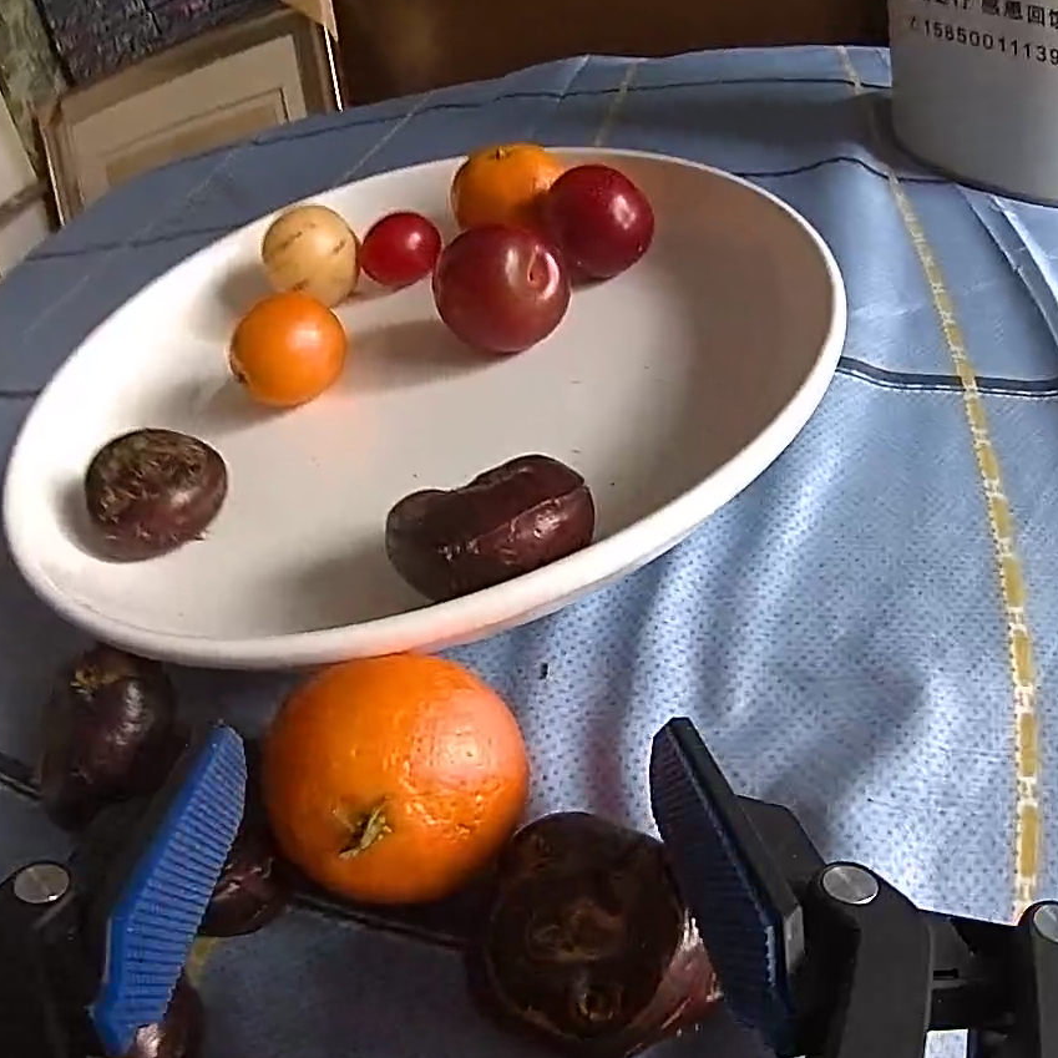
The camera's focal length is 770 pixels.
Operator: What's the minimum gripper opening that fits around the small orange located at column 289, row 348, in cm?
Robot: around 3.5 centimetres
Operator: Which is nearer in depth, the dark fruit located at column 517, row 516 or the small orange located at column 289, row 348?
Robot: the dark fruit
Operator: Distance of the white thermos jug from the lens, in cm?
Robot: around 22.2 centimetres
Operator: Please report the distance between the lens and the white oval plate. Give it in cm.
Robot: around 20.7 centimetres
